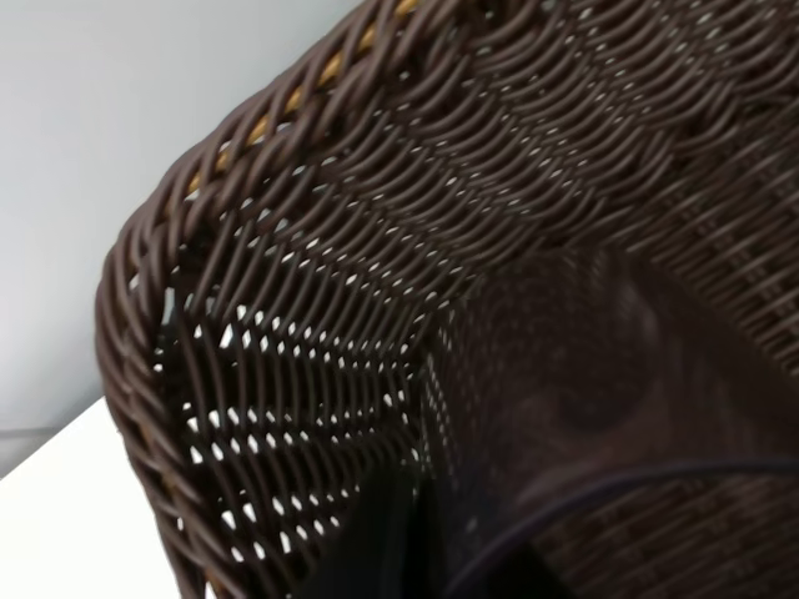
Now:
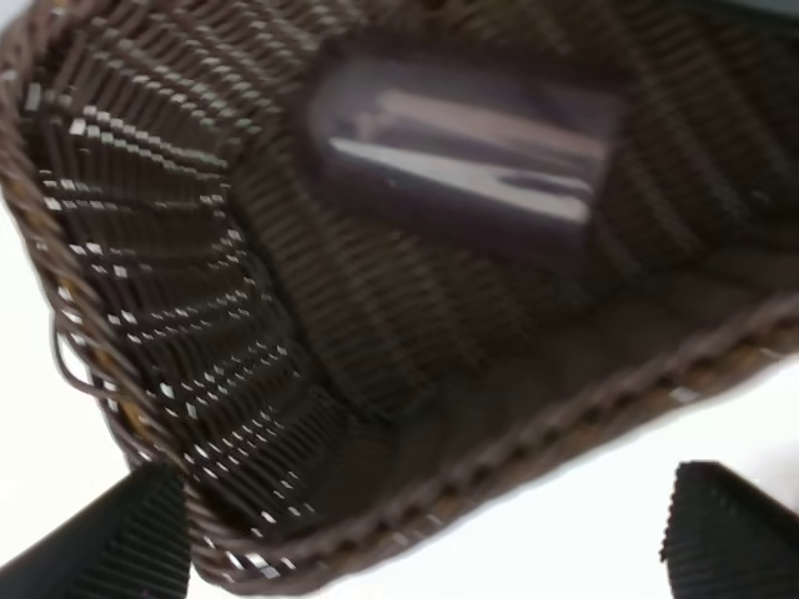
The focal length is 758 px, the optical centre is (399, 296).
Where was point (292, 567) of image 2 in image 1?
out of view
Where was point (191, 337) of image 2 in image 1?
out of view
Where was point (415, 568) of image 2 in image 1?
out of view
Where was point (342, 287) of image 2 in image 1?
[575, 524]
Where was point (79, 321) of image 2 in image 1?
out of view
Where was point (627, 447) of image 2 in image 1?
out of view
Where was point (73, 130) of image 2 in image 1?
[222, 341]
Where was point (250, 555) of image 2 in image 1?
out of view
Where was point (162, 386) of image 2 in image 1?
out of view
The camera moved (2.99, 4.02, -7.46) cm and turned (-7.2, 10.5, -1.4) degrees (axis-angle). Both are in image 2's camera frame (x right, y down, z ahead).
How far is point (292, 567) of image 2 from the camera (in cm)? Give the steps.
In image 1: out of view, so can't triangulate
Estimated depth ≈ 21.2 cm
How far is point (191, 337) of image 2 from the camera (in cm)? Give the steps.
In image 1: out of view, so can't triangulate
Estimated depth ≈ 25.5 cm
